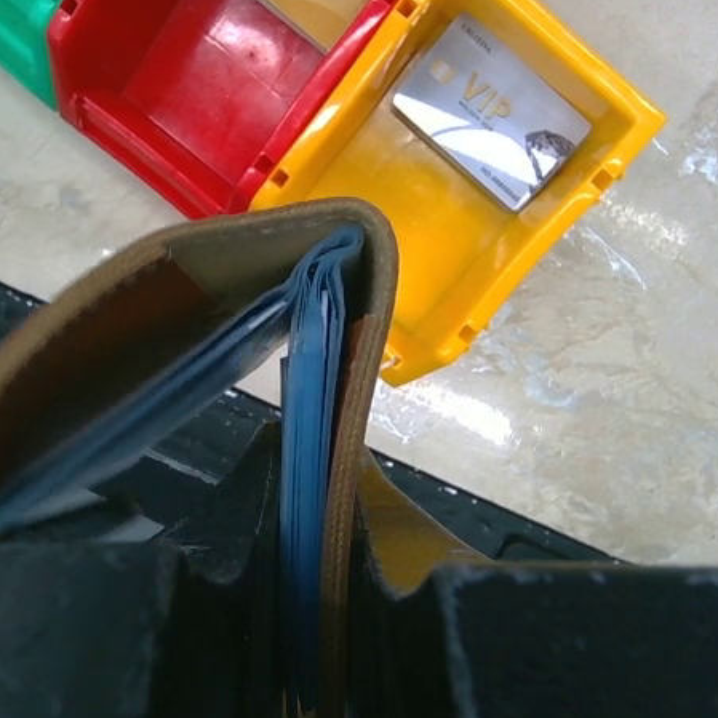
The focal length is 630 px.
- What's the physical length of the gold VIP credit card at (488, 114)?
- 3 inches
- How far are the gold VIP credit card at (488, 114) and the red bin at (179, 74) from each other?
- 7 inches
